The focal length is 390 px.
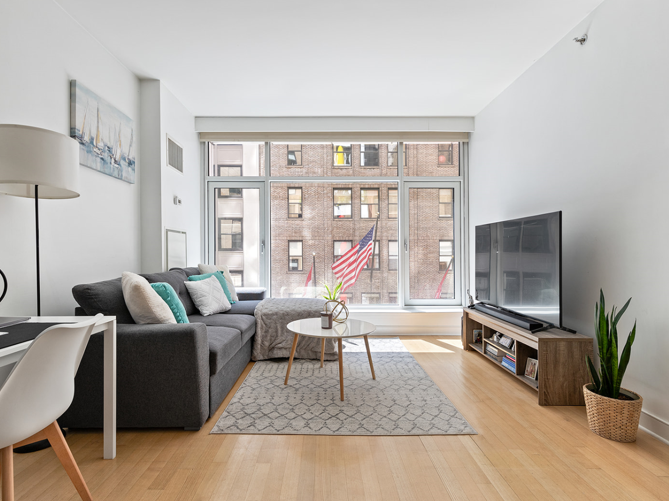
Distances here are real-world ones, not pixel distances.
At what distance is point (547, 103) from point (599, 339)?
2058 millimetres

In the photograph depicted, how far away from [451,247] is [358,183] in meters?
1.51

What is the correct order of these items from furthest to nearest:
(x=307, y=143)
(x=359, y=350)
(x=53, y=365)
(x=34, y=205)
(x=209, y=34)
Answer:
(x=307, y=143) → (x=359, y=350) → (x=209, y=34) → (x=34, y=205) → (x=53, y=365)

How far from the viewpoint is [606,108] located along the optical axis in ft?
8.88

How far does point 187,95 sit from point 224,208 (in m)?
1.54

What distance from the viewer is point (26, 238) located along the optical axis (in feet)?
7.51

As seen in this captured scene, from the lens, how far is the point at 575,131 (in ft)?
9.93

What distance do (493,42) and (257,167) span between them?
3120mm

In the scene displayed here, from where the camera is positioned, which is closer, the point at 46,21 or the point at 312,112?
the point at 46,21

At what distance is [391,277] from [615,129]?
311cm

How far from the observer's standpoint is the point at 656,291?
7.62ft

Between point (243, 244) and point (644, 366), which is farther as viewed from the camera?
point (243, 244)

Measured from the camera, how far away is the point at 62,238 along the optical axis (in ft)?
8.48

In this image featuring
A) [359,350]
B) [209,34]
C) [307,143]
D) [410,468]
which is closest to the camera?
[410,468]

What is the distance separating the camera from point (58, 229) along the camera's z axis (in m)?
2.55

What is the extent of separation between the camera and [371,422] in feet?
7.91

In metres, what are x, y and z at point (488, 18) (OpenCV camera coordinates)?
(1.10, -1.67, 2.86)

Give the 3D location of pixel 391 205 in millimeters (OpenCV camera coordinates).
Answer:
(756, -612, 5316)

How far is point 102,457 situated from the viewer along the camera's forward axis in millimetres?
1955

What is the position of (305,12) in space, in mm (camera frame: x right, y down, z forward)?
(-206, -1670, 2733)

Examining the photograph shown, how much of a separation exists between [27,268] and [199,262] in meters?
2.67

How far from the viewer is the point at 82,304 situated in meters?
2.29

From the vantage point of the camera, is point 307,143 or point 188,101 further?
point 307,143
